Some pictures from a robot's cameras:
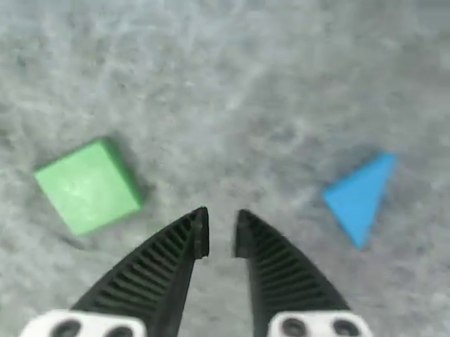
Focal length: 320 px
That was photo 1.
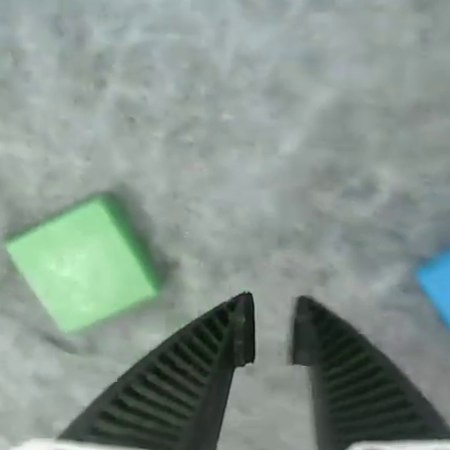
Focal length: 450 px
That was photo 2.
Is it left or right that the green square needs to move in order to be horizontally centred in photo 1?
Right

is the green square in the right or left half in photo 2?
Left

